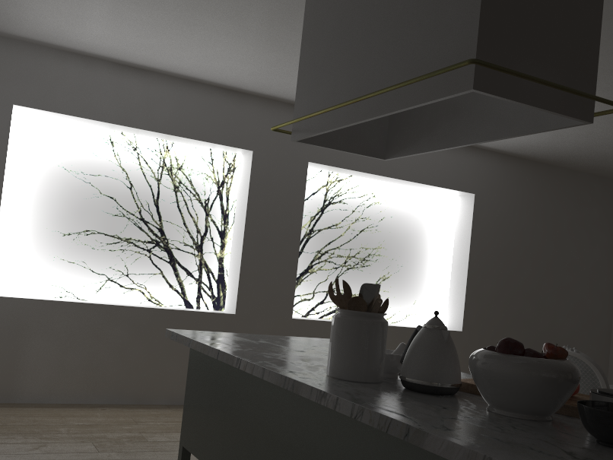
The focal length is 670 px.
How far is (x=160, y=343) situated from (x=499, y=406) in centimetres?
349

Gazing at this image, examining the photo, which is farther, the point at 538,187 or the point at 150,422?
the point at 538,187

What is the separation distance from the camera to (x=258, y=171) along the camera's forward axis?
521cm

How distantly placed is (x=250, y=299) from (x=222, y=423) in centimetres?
263

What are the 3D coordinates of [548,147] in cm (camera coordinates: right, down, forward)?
(211, -72, 602)

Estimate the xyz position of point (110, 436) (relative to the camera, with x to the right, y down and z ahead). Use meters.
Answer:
(-1.11, 1.18, 3.77)

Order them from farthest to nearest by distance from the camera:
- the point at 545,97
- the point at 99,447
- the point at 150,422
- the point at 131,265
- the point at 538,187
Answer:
the point at 538,187 > the point at 131,265 > the point at 150,422 > the point at 99,447 > the point at 545,97

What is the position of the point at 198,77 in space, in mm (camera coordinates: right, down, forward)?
(-776, -1100, 4852)

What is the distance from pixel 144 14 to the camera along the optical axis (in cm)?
373

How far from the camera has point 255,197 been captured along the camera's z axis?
5198 mm

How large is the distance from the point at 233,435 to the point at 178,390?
2.55m

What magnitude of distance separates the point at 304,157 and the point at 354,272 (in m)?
1.27

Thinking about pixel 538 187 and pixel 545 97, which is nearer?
pixel 545 97

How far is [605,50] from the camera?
3656 mm

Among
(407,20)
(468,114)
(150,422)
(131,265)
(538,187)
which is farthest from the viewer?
(538,187)

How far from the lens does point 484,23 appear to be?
1.59 meters

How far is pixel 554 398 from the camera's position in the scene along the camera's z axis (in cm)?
166

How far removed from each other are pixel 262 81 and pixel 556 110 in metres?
3.34

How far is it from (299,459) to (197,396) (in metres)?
0.91

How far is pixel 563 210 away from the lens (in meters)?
6.82

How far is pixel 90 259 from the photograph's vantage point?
4.98 meters

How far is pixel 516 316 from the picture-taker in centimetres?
650

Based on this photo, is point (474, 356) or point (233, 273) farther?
point (233, 273)
